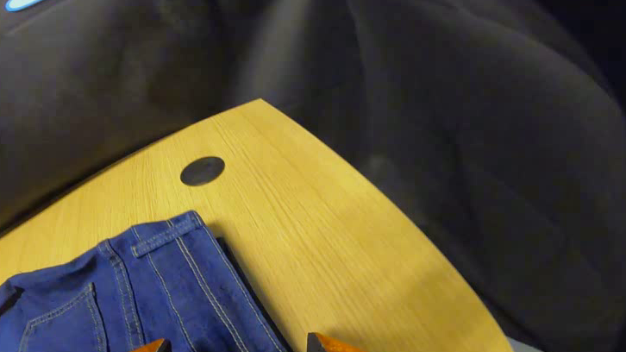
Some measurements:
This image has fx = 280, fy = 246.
Work out whether the dark round grommet near <202, 170> or point <337, 40> is the more distant one. point <337, 40>
Point <337, 40> from the dark round grommet near <202, 170>, distance (mm)? A rough figure will do. 381
what depth is point <53, 76> at
In mm, please. A rough figure will do. 243
